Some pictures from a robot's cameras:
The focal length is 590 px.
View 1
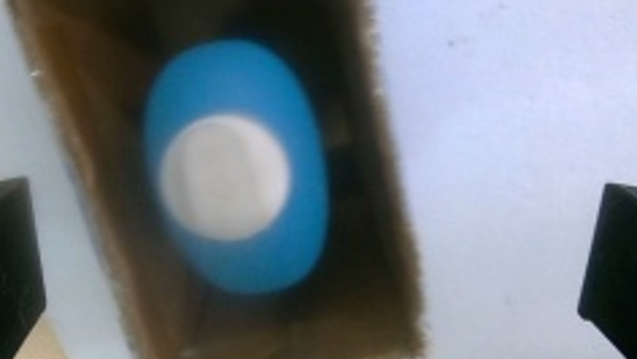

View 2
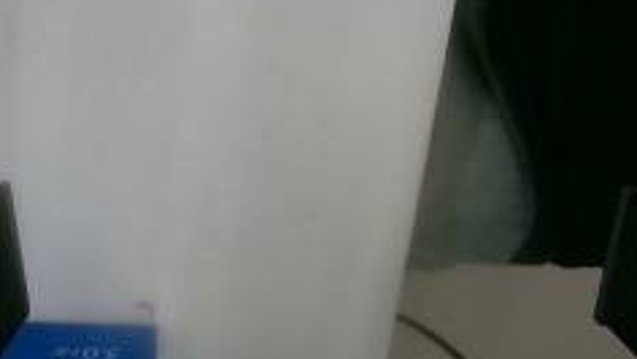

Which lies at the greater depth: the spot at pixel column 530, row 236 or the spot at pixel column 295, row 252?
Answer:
the spot at pixel column 530, row 236
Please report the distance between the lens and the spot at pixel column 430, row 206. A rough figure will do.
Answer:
roughly 442 mm
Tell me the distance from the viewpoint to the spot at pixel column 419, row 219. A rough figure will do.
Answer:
roughly 444 mm
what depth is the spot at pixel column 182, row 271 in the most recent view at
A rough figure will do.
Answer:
roughly 310 mm
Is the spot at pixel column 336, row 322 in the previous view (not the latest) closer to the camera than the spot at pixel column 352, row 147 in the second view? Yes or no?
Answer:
yes
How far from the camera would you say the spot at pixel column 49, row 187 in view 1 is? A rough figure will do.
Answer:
roughly 341 mm
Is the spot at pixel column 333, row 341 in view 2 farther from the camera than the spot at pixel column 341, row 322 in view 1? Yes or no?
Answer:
yes
